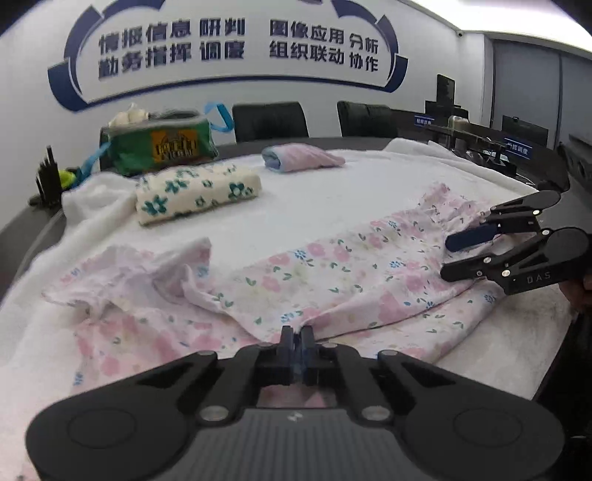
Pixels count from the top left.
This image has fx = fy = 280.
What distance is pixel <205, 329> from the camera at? 181 mm
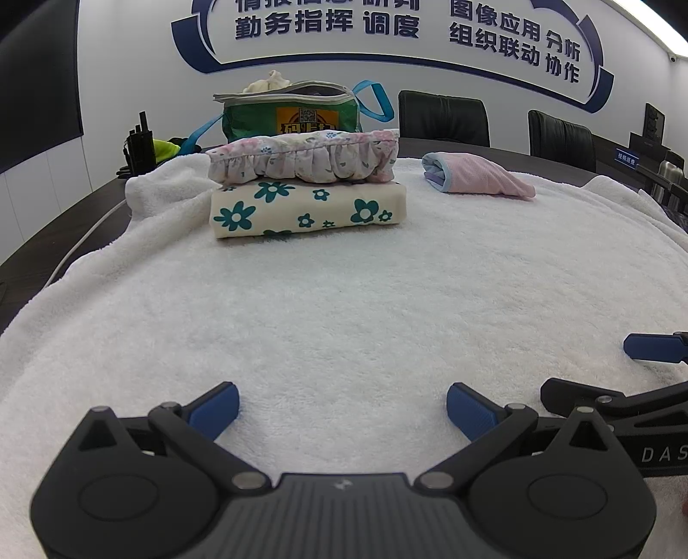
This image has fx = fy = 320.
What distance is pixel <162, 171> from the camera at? 333 mm
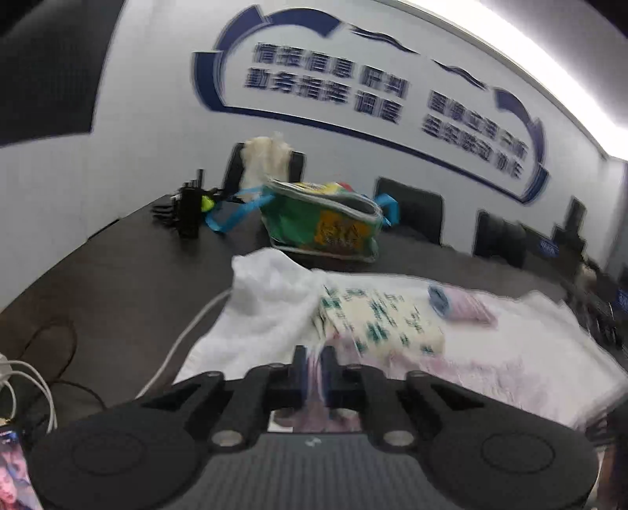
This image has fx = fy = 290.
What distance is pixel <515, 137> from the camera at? 2378 mm
